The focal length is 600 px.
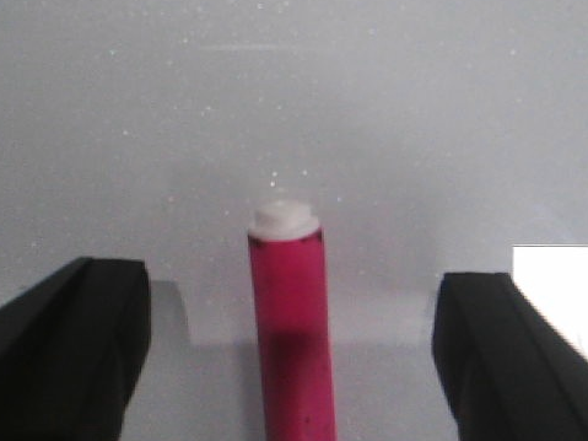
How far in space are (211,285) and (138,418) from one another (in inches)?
1.44

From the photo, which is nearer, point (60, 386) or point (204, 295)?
point (60, 386)

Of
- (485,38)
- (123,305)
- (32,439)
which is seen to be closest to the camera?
(32,439)

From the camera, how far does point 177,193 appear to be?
5.36 inches

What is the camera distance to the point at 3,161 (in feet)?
0.442

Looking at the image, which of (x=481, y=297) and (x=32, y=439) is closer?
(x=32, y=439)

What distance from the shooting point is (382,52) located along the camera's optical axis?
0.426 ft

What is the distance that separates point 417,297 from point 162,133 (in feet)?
0.228

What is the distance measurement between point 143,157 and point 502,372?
87mm

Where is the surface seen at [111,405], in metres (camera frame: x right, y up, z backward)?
(-0.026, -0.027, -0.091)

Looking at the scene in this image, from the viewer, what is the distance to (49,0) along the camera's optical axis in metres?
0.127

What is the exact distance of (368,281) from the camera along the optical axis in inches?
5.54

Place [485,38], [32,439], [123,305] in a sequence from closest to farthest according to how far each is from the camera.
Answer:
[32,439]
[123,305]
[485,38]

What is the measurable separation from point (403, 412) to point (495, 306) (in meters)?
0.058

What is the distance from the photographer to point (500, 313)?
0.098m

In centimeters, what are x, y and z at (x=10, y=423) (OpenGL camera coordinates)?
(-3.4, -2.4, -7.5)

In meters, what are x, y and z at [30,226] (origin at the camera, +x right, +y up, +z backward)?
(-0.059, -0.001, -0.138)

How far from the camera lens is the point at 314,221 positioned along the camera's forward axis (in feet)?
0.446

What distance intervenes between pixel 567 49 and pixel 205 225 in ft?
0.293

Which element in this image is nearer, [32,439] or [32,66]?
[32,439]

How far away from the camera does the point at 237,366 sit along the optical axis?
145 mm

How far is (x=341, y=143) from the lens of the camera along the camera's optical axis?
0.134m
